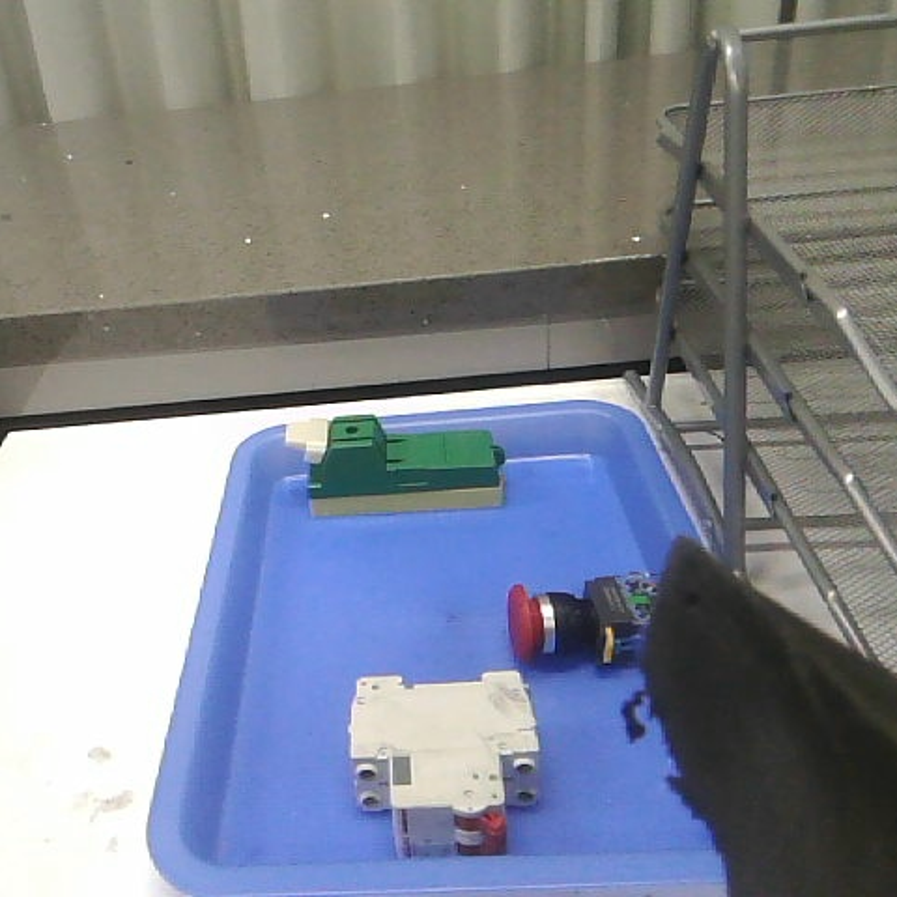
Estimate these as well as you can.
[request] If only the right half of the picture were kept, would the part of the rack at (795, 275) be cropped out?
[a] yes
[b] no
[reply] b
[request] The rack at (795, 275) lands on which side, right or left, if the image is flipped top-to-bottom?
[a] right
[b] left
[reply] a
